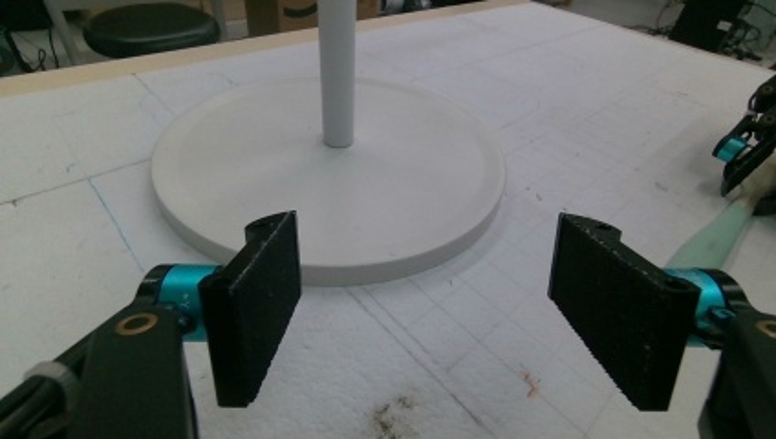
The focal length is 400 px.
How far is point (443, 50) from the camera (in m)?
0.437
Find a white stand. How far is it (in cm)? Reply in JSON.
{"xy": [394, 196], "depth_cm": 21.4}
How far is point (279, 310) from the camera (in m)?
0.090
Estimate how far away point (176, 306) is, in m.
0.076
